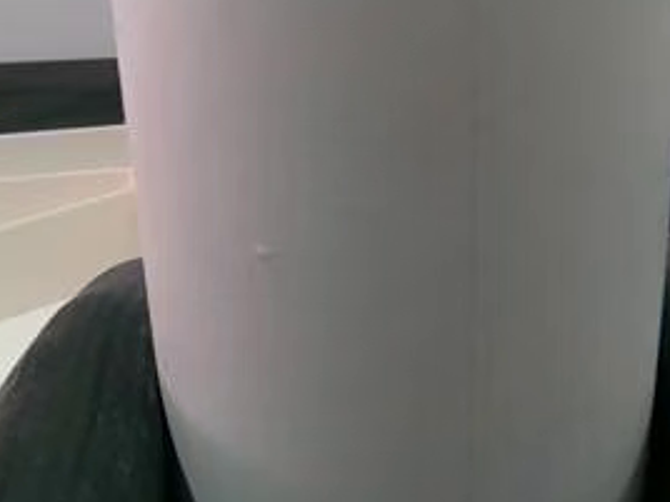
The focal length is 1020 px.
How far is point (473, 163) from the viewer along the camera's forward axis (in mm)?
56

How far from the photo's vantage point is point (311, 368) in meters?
0.060

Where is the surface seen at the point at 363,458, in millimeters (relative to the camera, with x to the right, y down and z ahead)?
(2, 12, 61)

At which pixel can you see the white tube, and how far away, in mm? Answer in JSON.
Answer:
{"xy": [398, 151], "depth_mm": 56}

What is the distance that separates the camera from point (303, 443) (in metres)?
0.062

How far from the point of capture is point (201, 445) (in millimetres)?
66

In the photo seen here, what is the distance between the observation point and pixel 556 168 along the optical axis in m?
0.057

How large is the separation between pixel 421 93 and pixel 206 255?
0.017 m

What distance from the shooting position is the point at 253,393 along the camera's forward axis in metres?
0.062

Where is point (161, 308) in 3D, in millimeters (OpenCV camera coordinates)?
(-12, 4, 66)

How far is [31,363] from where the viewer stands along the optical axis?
0.068 m

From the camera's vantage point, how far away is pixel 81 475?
0.060m

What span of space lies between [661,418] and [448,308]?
0.020 m
